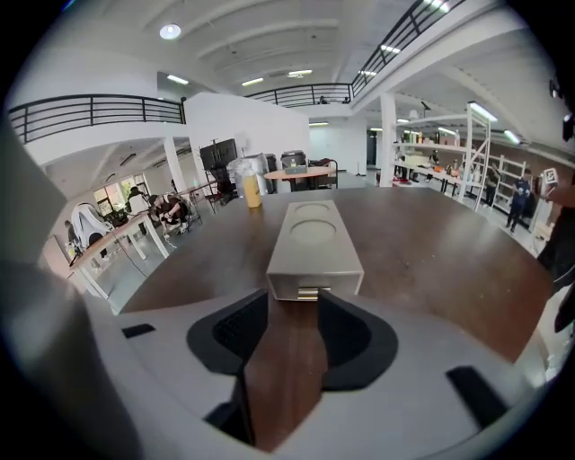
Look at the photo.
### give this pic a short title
gripper at a round table in a big workshop

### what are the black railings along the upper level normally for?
keeping people from falling off

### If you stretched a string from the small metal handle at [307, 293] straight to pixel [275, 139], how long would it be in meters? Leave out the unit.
4.06

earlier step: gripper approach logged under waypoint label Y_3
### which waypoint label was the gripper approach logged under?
the gripper approach was logged under waypoint label Y_3.

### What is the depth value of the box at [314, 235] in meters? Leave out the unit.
0.22

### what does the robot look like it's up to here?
it seems to be reaching its gripper toward the small handle on the front of a box on the table.

